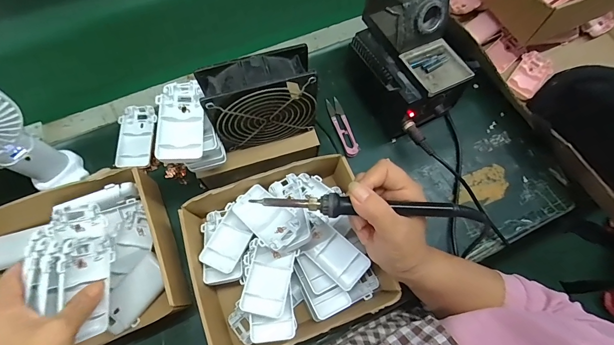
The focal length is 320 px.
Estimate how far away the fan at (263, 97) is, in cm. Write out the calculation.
Edges: (202, 107), (318, 77)
Actual size parallel to the image plane ≈ 13.7 cm
Size in pixels = √((318 − 202)² + (107 − 77)²) = 120 px
Distance = focal length × actual size ÷ size in pixels = 320 × 13.7 ÷ 120 = 36.5 cm
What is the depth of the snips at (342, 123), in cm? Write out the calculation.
Edges: (327, 98), (352, 157)
Actual size parallel to the image plane ≈ 9.7 cm
Size in pixels = √((352 − 327)² + (157 − 98)²) = 64 px
Distance = focal length × actual size ÷ size in pixels = 320 × 9.7 ÷ 64 = 48.5 cm
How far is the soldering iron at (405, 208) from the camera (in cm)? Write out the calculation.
Edges: (252, 202), (480, 212)
Actual size parallel to the image plane ≈ 20.8 cm
Size in pixels = √((480 − 252)² + (212 − 202)²) = 228 px
Distance = focal length × actual size ÷ size in pixels = 320 × 20.8 ÷ 228 = 29.2 cm
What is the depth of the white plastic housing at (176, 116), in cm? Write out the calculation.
Edges: (180, 82), (178, 163)
Actual size parallel to the image plane ≈ 8.7 cm
Size in pixels = √((180 − 178)² + (163 − 82)²) = 81 px
Distance = focal length × actual size ÷ size in pixels = 320 × 8.7 ÷ 81 = 34.4 cm
